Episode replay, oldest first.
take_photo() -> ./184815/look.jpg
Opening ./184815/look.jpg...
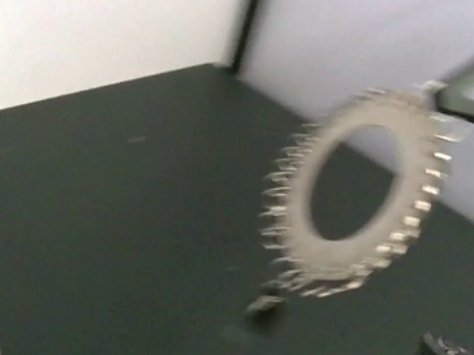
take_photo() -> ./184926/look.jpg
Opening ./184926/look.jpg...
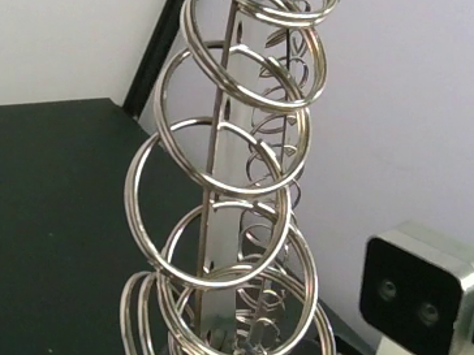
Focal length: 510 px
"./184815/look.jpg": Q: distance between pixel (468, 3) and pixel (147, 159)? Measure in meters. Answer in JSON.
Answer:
{"estimate_m": 0.496}
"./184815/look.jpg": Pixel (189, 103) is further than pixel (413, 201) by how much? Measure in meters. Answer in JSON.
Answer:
{"estimate_m": 0.508}
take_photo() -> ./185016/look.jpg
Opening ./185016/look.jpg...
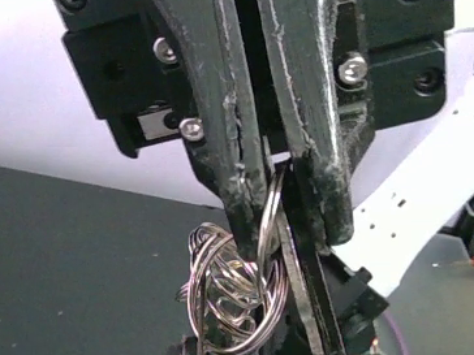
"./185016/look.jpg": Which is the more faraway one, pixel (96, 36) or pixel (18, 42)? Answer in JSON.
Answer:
{"estimate": "pixel (18, 42)"}
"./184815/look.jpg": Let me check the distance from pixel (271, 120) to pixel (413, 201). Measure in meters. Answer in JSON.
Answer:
{"estimate_m": 0.547}
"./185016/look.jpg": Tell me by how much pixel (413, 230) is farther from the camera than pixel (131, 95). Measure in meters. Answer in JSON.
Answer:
{"estimate_m": 0.279}
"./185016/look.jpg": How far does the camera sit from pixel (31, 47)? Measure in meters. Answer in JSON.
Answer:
{"estimate_m": 0.673}
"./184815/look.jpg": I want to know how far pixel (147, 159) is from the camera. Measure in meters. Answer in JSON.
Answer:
{"estimate_m": 0.667}
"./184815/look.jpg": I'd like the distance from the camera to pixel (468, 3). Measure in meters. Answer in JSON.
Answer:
{"estimate_m": 0.737}
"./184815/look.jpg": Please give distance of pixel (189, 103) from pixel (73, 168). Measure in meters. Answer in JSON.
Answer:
{"estimate_m": 0.262}
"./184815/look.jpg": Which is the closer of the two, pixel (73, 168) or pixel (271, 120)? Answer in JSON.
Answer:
{"estimate": "pixel (73, 168)"}
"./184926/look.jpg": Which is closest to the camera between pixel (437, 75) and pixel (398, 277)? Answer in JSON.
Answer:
{"estimate": "pixel (398, 277)"}
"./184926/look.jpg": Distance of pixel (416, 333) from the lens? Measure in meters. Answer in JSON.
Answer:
{"estimate_m": 0.191}
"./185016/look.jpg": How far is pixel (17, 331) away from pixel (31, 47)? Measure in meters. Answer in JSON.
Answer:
{"estimate_m": 0.382}
